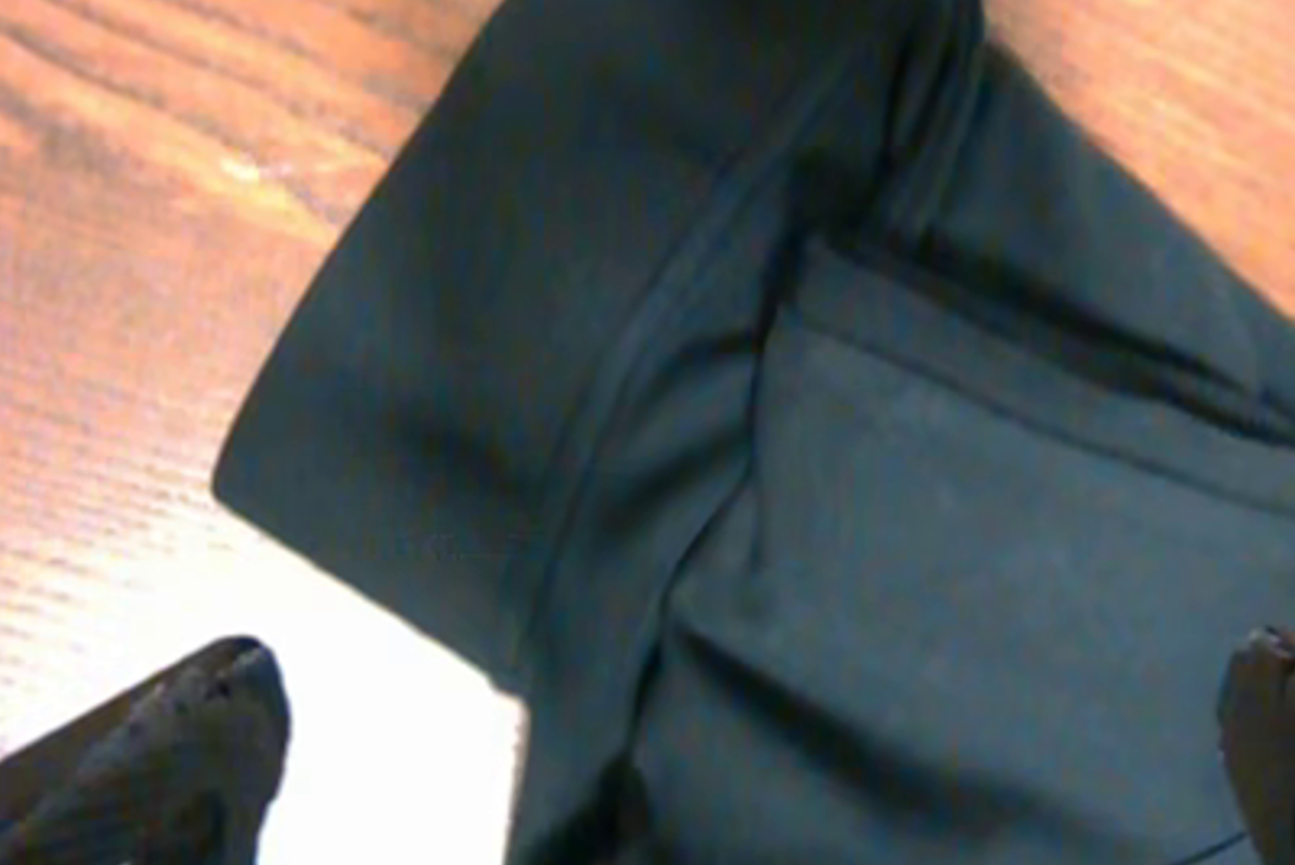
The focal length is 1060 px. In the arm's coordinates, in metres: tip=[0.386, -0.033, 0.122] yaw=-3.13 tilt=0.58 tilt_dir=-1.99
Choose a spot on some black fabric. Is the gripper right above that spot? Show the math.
Black fabric: at (785, 409)
Spot straight below the gripper: (587, 514)
Error right in the image ≈ 0.043 m
Error up in the image ≈ 0.022 m
Image right, in the arm's axes = (cos(yaw), sin(yaw)) = (cos(-3.13), sin(-3.13)) = (-1.000, -0.012)
Image up, in the arm's axes = (-sin(yaw), cos(yaw)) = (0.012, -1.000)
Move = error right × image right + error up × image up = 0.043 × (-1.000, -0.012) + 0.022 × (0.012, -1.000) = (-0.043, -0.023) m
Goal = tip + move = (0.386, -0.033) + (-0.043, -0.023) = (0.343, -0.056) m
Distance to move = √((-0.043)² + (-0.023)²) = 0.049 m
Lined up (within 0.02 m)? 0.049 ≥ 0.02, so no
